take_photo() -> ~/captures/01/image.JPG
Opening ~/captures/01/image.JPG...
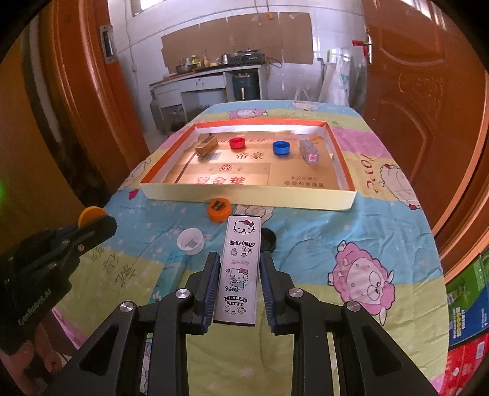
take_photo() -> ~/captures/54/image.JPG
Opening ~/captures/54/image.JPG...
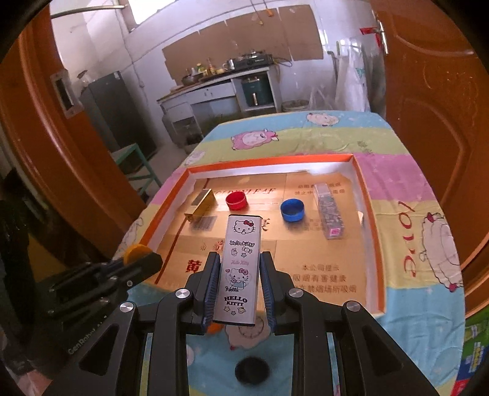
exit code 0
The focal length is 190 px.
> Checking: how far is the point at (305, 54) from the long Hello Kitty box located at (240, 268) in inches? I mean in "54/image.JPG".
~83.2 in.
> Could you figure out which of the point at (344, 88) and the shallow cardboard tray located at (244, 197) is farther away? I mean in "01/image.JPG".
The point at (344, 88).
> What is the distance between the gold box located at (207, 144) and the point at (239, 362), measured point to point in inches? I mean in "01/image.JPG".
~13.2 in.
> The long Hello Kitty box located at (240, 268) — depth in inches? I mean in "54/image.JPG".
~4.5 in.
